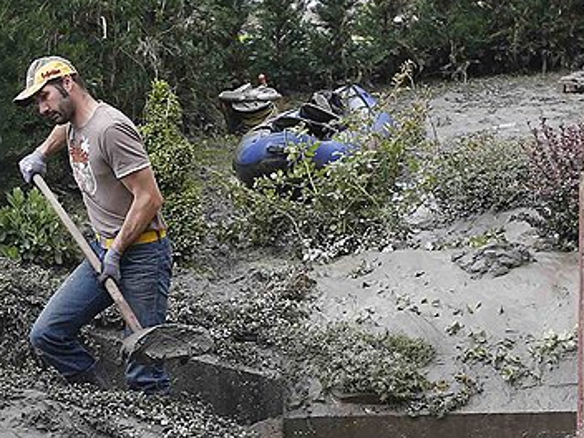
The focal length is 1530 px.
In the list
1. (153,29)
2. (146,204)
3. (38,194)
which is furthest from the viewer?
(153,29)

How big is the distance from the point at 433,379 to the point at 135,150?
2.44 m

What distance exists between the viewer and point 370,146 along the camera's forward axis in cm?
1144

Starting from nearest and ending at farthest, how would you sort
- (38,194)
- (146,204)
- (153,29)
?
(146,204)
(38,194)
(153,29)

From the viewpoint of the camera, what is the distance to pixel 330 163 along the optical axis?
11577 millimetres

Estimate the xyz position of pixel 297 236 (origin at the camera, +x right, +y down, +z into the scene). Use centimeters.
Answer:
(4, 13, 1117)

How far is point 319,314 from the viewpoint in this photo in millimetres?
9792

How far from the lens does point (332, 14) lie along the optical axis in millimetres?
18014

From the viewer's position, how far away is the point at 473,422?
29.2ft

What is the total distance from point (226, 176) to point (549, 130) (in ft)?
9.07

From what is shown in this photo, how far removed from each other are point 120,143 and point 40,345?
1.31m

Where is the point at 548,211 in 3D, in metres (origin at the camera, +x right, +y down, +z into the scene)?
(1.80, -0.05, 10.89)

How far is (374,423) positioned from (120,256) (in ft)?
6.10

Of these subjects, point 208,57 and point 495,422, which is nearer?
point 495,422

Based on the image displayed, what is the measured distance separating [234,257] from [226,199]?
4.72 feet

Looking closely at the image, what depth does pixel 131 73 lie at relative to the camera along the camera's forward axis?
1308 centimetres

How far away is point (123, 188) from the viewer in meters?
8.20

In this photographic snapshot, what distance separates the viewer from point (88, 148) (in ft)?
26.4

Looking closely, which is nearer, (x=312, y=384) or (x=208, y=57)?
(x=312, y=384)

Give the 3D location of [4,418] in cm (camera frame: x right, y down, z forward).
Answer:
(-144, 100, 757)

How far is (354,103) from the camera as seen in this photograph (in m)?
13.6

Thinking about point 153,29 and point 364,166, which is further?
point 153,29

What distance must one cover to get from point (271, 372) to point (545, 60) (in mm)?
10522
